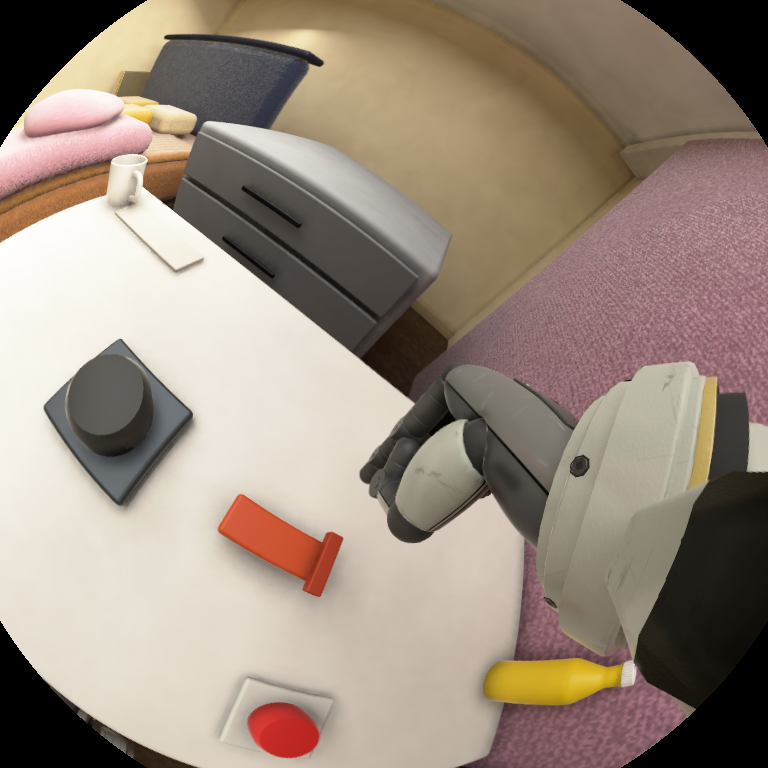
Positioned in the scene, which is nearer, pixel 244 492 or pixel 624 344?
pixel 244 492

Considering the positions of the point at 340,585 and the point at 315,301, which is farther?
the point at 315,301

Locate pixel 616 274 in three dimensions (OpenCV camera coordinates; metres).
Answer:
(0.787, -0.371, 0.629)

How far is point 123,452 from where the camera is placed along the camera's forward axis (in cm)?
14.9

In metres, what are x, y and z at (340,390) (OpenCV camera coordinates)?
(-0.060, 0.009, 0.371)

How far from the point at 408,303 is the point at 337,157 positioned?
1.034m

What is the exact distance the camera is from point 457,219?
197.4 centimetres

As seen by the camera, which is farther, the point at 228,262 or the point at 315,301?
the point at 315,301

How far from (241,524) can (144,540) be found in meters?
0.097

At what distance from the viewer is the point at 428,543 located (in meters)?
0.315

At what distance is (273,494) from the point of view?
9.42 inches

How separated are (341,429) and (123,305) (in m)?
0.330

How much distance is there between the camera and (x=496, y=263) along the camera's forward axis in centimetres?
211.1

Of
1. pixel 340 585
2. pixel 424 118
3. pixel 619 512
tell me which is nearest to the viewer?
pixel 619 512

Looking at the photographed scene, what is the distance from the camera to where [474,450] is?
72 mm

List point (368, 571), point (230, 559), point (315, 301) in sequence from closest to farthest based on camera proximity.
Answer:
point (230, 559), point (368, 571), point (315, 301)

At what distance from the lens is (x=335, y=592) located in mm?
214

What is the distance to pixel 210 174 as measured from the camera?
0.597 meters

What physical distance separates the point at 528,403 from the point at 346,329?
0.828 meters

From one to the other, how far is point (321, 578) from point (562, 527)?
8.33 inches

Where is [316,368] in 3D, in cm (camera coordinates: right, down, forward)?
(-9.3, -2.1, 36.5)

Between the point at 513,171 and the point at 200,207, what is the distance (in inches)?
87.55

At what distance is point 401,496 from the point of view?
0.277ft
